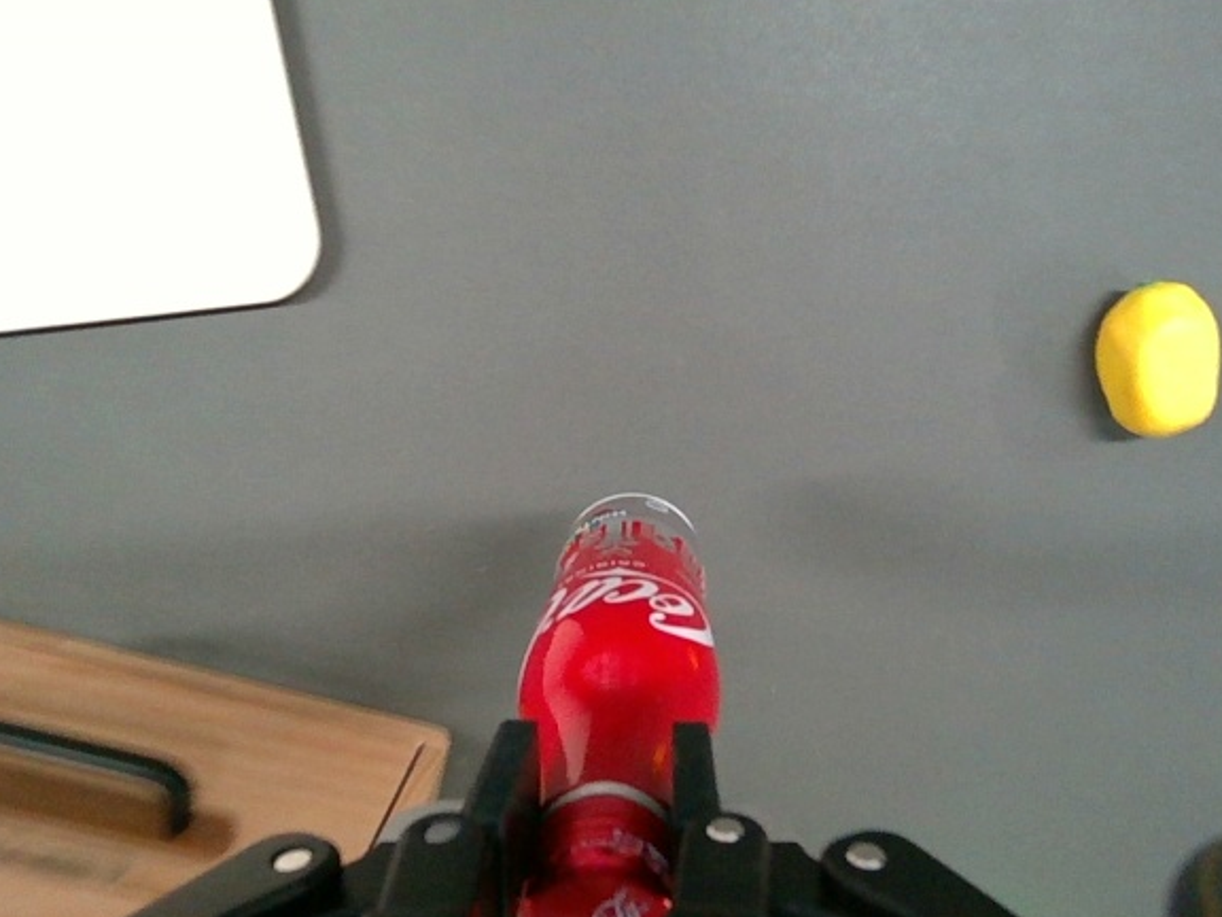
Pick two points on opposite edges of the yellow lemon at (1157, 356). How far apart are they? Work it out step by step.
Physical span ≈ 7.8 cm
Opposite edges: (1157, 283), (1157, 436)
Apparent span = 436 − 283 = 153 px
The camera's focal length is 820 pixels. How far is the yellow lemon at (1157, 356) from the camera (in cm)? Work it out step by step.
Distance from the camera = focal length × physical span ÷ apparent span = 820 × 7.8 ÷ 153 = 41.8 cm
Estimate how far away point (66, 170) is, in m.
0.409
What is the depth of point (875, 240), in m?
0.426
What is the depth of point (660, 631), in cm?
19.7
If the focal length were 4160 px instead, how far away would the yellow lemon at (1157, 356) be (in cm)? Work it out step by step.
Distance from the camera = focal length × physical span ÷ apparent span = 4160 × 7.8 ÷ 153 = 212.1 cm
